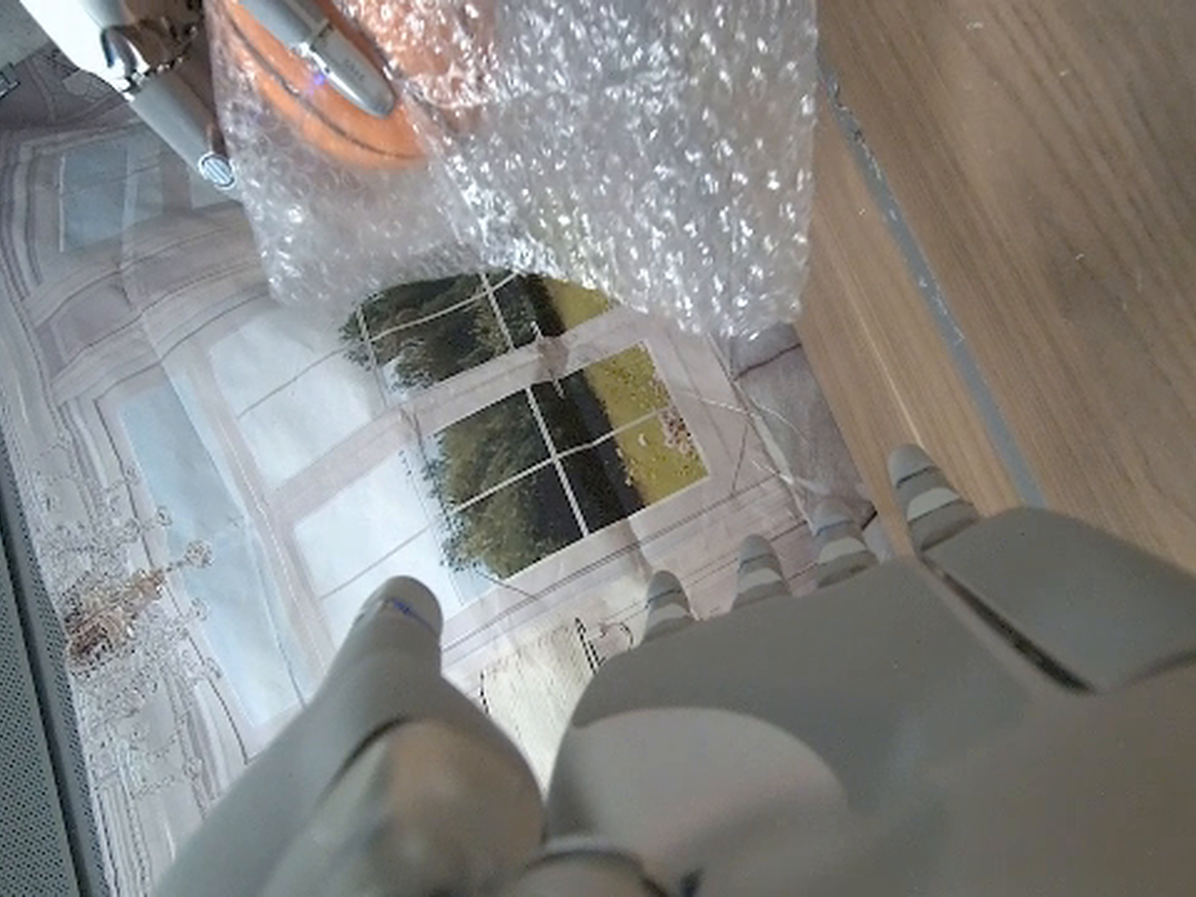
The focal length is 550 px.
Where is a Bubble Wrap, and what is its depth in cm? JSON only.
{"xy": [614, 113], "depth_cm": 21.6}
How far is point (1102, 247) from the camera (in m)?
0.177
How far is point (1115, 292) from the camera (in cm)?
17.8
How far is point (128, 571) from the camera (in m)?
0.575
